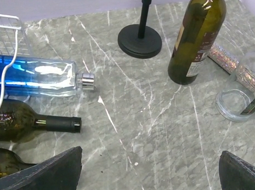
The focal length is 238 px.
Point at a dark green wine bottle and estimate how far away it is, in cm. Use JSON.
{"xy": [196, 42], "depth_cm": 46.7}
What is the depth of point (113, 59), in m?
0.58
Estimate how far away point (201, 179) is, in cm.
46.3
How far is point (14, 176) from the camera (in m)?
0.09
